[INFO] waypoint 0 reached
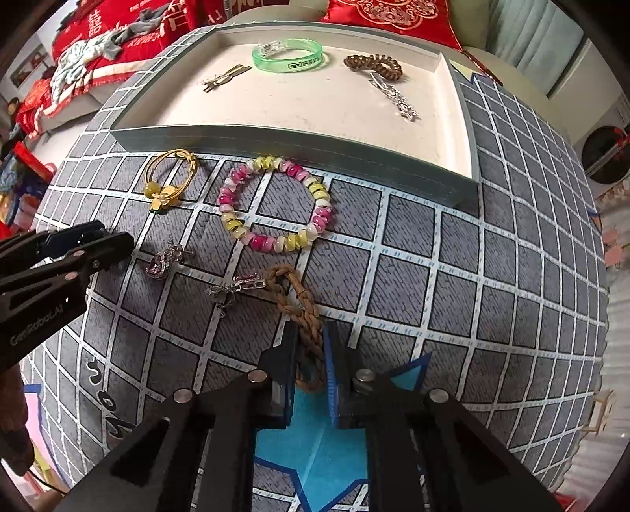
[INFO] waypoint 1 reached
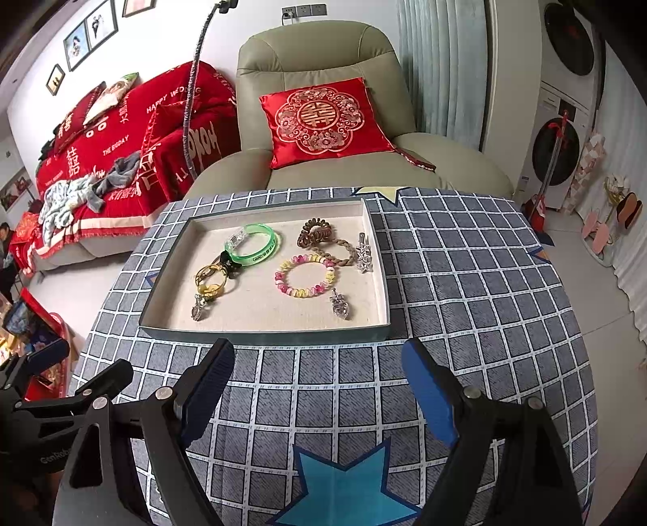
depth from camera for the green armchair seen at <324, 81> 31.3 in
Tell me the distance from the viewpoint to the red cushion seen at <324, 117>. 28.6 in
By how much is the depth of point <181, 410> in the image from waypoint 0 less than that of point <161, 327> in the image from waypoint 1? 8.6 in
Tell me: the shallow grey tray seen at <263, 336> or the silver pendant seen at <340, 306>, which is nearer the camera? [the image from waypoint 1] the shallow grey tray
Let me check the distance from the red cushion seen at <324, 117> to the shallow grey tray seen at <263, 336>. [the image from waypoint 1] 30.7 in
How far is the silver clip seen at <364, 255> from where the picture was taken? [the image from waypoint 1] 12.3 in
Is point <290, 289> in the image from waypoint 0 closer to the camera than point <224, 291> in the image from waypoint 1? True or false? true
